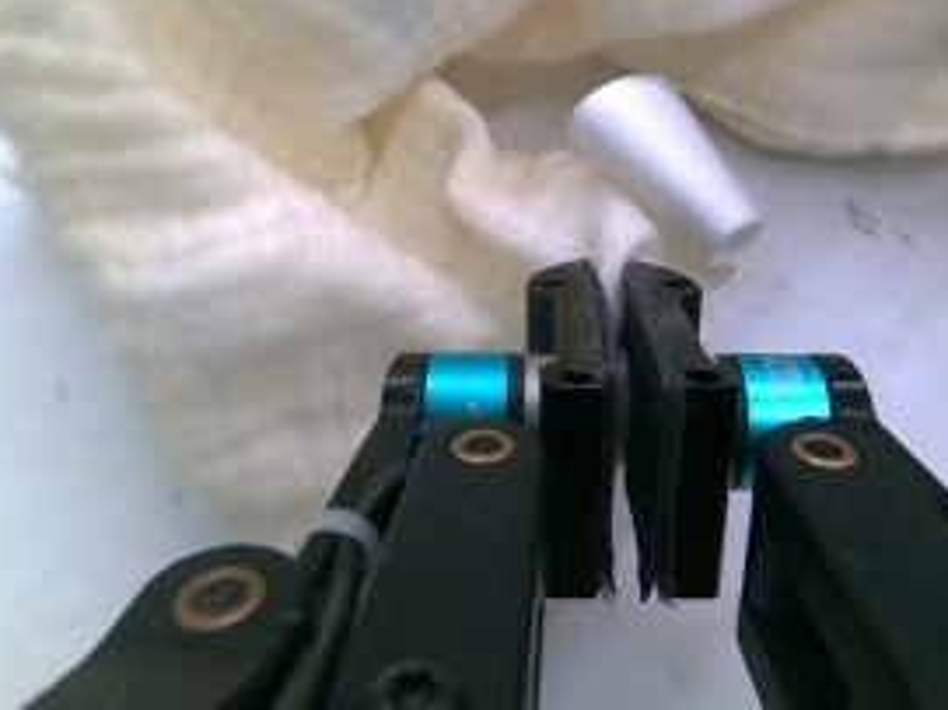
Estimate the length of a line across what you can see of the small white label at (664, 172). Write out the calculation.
Physical span ~ 1.9 cm
Edges: (638, 198), (705, 132)
Span in pixels = sqrt((705 - 638)**2 + (198 - 132)**2) = 94 px
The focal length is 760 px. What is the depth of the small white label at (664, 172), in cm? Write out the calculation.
Depth = focal length * physical span / span in pixels = 760 * 1.9 / 94 = 15.4 cm
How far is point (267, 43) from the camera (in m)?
0.13
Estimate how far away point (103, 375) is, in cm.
14.3
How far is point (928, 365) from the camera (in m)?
0.15
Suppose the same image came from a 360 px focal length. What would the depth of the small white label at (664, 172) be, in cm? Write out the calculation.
Depth = focal length * physical span / span in pixels = 360 * 1.9 / 94 = 7.3 cm
